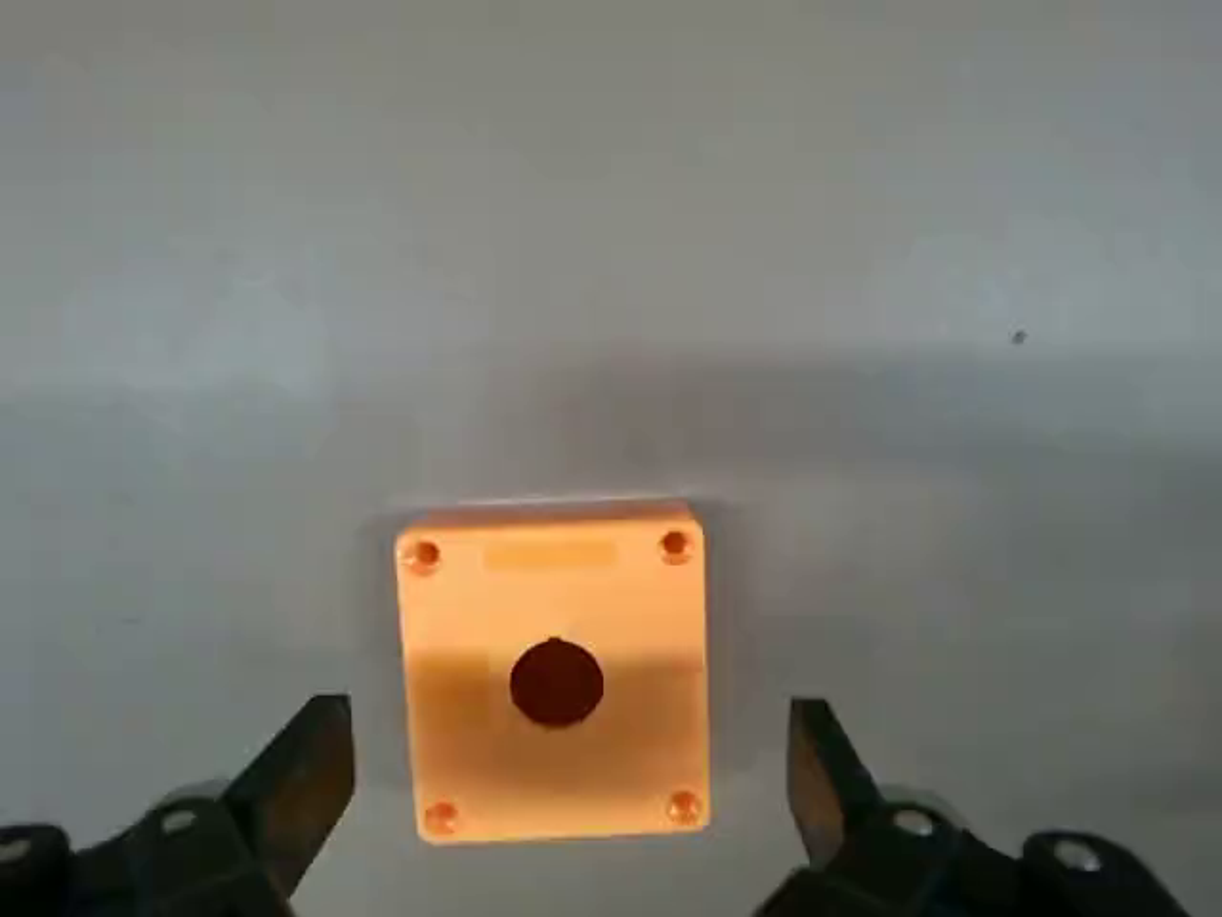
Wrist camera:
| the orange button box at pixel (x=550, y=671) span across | 3 in |
